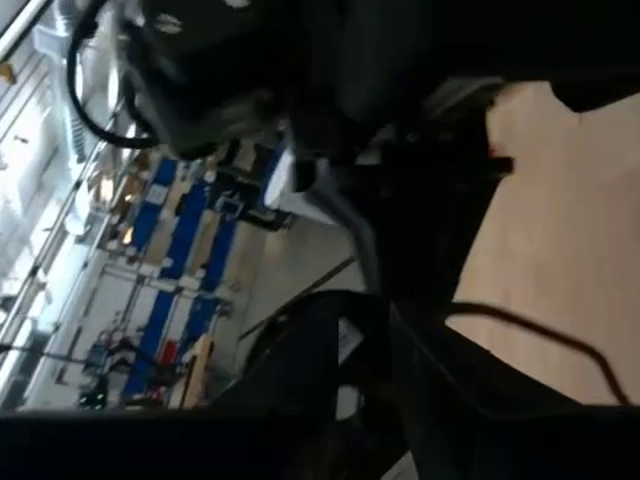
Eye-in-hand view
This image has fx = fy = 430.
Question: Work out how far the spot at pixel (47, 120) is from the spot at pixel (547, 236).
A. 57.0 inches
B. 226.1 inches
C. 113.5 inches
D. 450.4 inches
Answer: B

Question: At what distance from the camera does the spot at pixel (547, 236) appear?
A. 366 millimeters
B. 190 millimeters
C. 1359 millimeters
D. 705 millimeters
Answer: A

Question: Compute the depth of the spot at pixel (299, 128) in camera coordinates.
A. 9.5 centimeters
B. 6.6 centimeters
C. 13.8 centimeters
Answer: C

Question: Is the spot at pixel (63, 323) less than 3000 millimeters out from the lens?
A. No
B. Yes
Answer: A

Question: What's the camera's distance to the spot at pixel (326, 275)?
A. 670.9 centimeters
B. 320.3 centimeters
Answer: B

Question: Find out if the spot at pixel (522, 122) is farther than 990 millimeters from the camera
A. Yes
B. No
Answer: B

